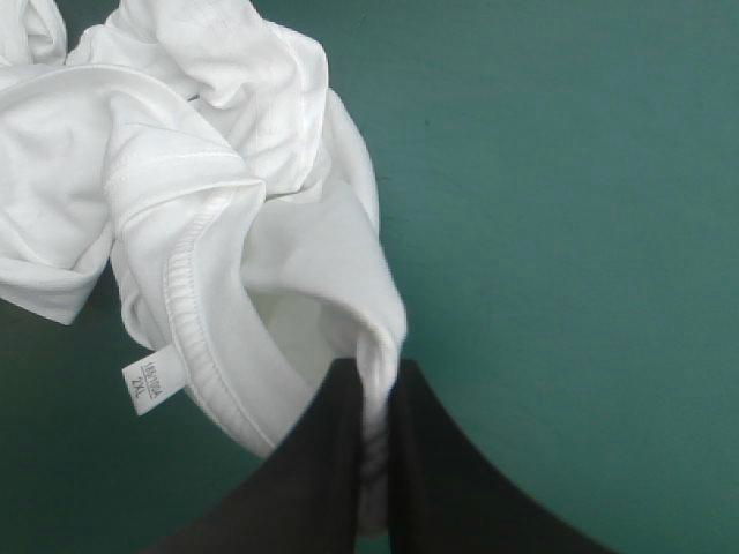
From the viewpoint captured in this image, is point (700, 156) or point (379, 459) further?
point (700, 156)

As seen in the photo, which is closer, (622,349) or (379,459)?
(379,459)

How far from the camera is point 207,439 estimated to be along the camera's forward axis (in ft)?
0.961

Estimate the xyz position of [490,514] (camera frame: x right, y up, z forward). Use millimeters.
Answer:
(14, -31, 67)

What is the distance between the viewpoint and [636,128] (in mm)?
297

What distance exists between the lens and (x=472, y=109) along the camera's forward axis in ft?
0.988

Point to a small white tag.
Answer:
(143, 381)

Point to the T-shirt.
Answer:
[231, 151]

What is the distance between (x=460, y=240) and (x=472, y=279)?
0.070 feet

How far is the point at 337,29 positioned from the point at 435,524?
0.935 ft

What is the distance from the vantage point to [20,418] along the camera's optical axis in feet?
0.976

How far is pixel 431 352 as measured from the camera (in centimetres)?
29.2

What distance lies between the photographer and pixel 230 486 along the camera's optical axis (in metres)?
0.291

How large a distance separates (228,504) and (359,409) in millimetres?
32

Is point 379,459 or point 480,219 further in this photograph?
point 480,219

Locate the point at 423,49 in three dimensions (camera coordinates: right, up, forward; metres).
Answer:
(0.029, 0.107, 0.304)

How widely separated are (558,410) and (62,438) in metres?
0.253

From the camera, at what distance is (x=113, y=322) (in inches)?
11.74

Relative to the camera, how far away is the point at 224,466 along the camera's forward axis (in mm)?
292
